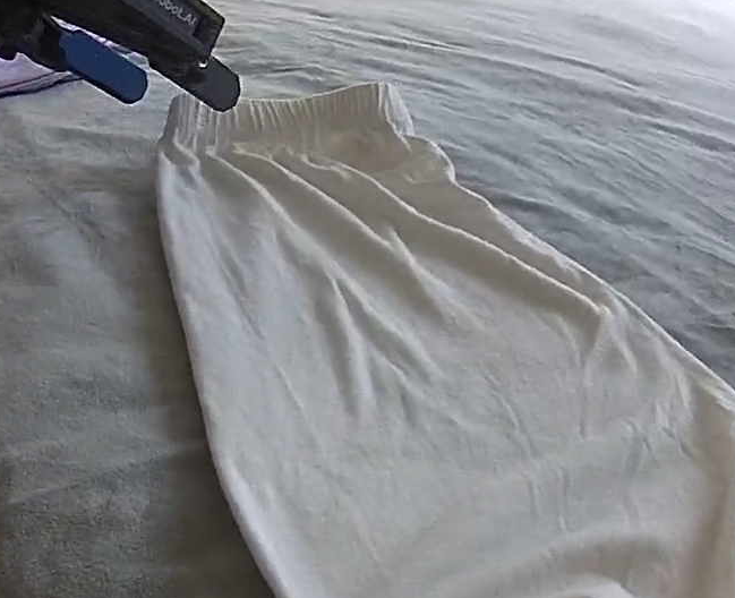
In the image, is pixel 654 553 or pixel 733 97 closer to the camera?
pixel 654 553

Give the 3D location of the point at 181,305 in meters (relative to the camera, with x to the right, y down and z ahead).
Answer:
(-0.063, 0.001, 0.284)

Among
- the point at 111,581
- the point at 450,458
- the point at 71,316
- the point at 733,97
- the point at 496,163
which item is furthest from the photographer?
the point at 733,97

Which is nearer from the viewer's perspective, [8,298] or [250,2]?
[8,298]

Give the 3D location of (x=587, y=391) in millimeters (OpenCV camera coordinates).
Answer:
(74, 30, 278)

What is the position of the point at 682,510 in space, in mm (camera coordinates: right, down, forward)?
(94, 60, 234)

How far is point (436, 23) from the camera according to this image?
0.73m

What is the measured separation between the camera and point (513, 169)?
1.454 ft

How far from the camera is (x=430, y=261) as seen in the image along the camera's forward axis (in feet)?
1.10

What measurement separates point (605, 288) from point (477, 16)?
20.81 inches

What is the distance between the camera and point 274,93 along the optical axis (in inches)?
19.93

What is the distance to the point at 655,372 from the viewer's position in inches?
11.38

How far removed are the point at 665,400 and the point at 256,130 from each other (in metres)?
0.23

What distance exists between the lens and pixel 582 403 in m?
0.27

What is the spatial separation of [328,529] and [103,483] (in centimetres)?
6.2

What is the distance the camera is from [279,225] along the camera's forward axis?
34.2 cm

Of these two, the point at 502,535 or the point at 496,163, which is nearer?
the point at 502,535

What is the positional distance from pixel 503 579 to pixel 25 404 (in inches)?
5.79

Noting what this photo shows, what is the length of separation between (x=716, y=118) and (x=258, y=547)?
0.56 metres

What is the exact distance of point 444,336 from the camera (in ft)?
0.96

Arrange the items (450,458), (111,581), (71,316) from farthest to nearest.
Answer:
1. (71,316)
2. (450,458)
3. (111,581)

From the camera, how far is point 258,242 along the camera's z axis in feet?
1.08

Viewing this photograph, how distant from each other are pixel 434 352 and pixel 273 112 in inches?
6.87
